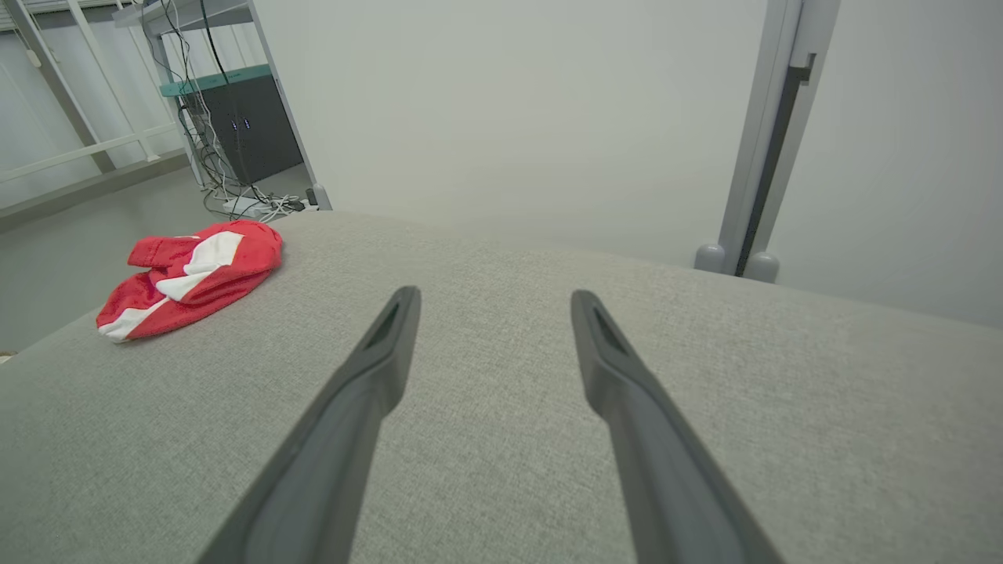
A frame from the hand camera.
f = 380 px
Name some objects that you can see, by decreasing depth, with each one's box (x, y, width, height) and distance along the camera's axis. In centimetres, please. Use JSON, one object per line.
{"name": "white power strip", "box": [222, 197, 50, 21], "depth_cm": 155.7}
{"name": "red and white cloth", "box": [96, 220, 186, 122], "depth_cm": 33.3}

